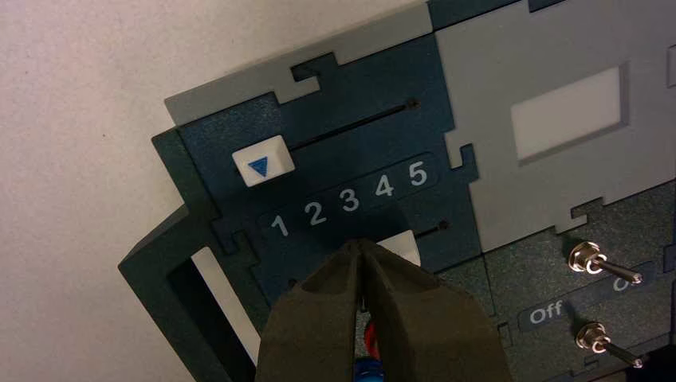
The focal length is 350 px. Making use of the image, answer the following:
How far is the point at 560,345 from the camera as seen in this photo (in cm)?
18.5

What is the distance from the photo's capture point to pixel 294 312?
0.08m

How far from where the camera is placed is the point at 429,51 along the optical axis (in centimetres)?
12.5

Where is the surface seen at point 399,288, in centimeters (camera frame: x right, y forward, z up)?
(1.7, 9.6, -2.7)

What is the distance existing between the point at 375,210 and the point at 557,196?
0.277 feet

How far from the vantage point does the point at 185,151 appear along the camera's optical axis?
124mm

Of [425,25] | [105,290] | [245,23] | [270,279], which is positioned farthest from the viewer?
[105,290]

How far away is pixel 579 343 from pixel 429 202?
12.6 cm

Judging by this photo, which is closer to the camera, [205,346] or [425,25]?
[425,25]

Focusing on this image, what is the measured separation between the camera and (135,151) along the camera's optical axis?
0.20 metres

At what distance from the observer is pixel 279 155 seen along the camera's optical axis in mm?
116

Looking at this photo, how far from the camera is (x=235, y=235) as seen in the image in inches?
5.37

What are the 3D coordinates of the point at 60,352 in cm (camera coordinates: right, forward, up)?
(-19.3, 23.8, -11.2)

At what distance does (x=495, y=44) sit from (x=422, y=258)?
0.299 ft

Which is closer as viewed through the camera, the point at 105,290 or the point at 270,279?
the point at 270,279

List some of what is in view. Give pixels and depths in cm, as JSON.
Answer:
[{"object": "top slider", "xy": [262, 161], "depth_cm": 11.4}, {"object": "bottom slider", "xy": [402, 246], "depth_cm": 14.6}]

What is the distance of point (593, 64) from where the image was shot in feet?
0.45

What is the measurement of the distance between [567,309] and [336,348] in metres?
0.16
